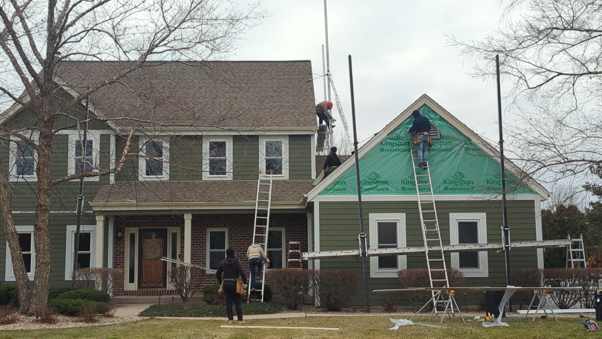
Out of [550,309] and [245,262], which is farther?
[245,262]

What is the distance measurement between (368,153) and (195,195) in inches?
212

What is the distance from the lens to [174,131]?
15.2 metres

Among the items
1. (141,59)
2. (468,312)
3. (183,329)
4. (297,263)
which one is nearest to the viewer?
(183,329)

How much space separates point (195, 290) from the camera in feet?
64.0

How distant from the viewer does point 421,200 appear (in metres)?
18.3

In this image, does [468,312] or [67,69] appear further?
[67,69]

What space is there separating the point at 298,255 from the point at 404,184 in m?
4.33

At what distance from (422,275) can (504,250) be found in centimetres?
231

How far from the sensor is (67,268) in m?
20.0

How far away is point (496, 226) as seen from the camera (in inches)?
720

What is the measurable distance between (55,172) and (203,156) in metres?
4.77

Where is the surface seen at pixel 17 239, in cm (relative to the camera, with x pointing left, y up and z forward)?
(656, -161, 1483)

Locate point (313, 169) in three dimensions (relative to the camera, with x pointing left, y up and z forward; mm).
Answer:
(-414, -12, 20734)

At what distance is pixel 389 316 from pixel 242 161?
7667mm

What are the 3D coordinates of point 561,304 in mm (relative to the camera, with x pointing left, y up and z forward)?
(-6812, -3515, 16766)

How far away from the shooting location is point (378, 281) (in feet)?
59.4

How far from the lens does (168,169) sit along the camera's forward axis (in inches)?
794

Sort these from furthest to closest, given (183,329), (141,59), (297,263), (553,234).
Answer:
(553,234) → (297,263) → (141,59) → (183,329)

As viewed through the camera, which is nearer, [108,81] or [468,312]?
[108,81]

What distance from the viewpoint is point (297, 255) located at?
67.0 ft

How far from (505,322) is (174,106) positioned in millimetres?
12786

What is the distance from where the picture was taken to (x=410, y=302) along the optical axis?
58.0 feet
